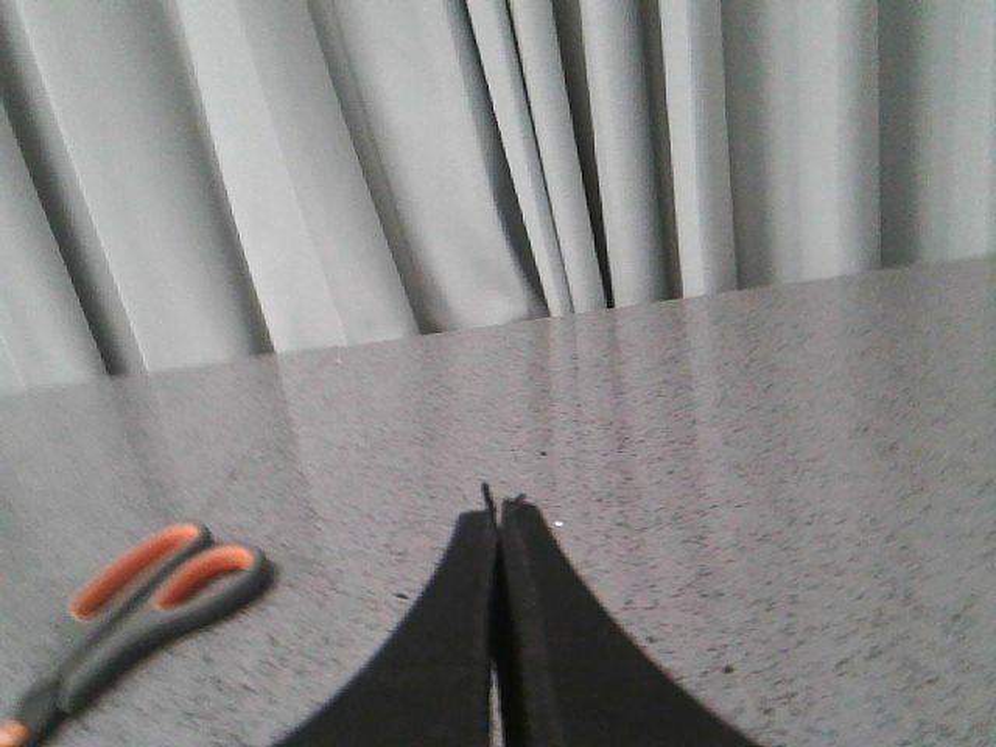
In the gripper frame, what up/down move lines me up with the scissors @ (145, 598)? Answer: down 13 cm
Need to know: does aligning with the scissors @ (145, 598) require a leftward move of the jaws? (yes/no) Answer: yes
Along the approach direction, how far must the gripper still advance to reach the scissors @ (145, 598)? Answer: 16 cm
